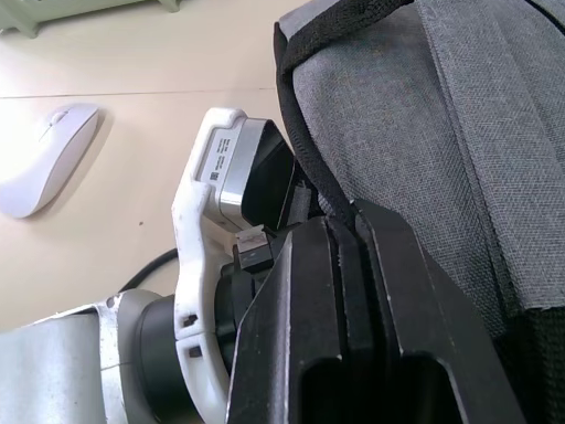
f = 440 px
Question: What is the maximum extent of the mouse?
Answer: About 10.7 cm, I think.

Question: Tell me the distance between the camera and the mouse.
Answer: The mouse sits about 32.6 cm away.

